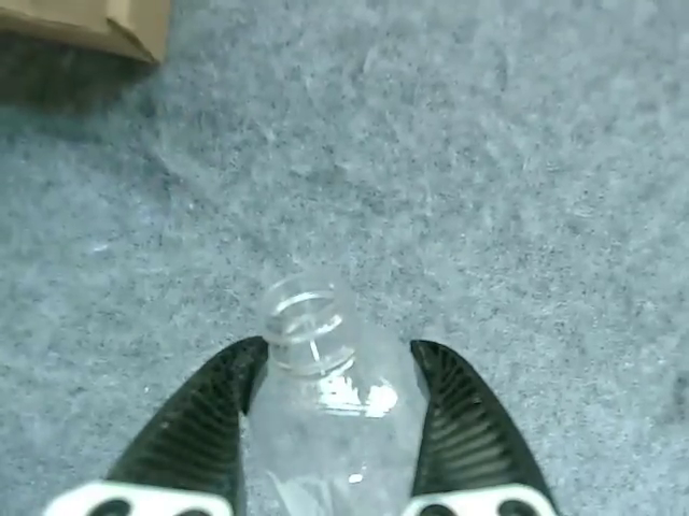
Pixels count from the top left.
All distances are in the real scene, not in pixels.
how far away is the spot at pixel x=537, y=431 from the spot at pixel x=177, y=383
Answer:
5.9 in
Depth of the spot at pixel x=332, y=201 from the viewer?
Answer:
7.3 in
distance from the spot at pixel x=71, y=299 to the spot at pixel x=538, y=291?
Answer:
7.1 in
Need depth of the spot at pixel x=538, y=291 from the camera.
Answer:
7.8 in
